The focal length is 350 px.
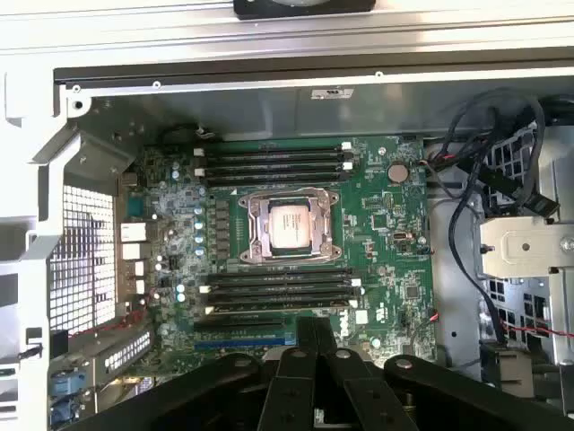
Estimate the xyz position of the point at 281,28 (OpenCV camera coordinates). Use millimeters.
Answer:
(-6, -212, 390)

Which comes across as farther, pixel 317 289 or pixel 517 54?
pixel 317 289

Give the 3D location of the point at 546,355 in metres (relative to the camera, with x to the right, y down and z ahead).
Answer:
(0.214, 0.111, 0.287)

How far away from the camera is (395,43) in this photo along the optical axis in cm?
38.6

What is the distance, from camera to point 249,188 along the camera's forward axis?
36.4cm

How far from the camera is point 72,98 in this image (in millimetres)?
218

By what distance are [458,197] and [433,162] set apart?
0.045 m

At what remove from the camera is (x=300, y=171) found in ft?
1.191

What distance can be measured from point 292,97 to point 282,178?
0.402ft

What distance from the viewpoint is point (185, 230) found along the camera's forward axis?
0.362m

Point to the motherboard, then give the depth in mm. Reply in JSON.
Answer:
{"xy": [386, 225], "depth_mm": 360}

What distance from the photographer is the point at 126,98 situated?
0.743 feet

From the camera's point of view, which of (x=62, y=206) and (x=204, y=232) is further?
(x=204, y=232)

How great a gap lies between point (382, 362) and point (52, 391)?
0.917 feet

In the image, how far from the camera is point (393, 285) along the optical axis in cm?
35.6

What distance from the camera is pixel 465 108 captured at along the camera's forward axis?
284mm

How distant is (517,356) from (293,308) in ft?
0.634

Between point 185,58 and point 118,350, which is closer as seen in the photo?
point 118,350
